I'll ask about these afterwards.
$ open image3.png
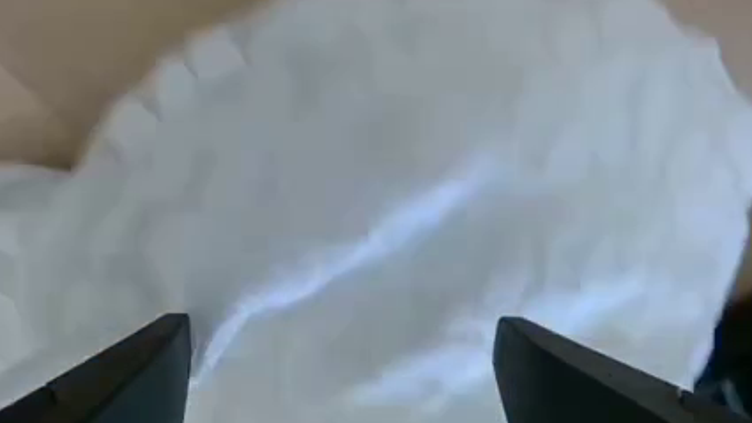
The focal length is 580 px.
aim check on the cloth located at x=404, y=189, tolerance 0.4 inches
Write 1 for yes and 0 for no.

0

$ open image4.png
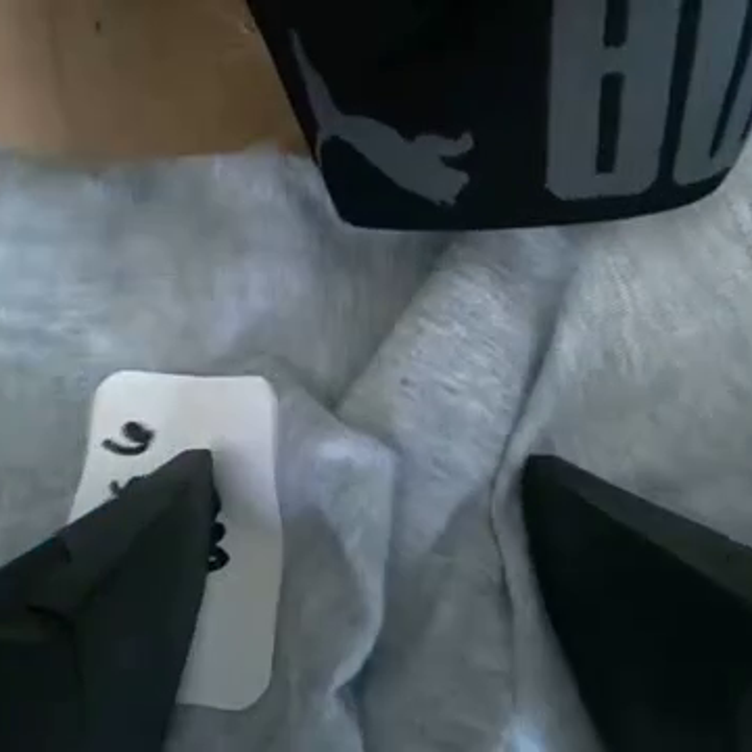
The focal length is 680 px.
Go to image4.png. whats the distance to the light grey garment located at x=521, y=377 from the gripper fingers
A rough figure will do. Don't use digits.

one inch

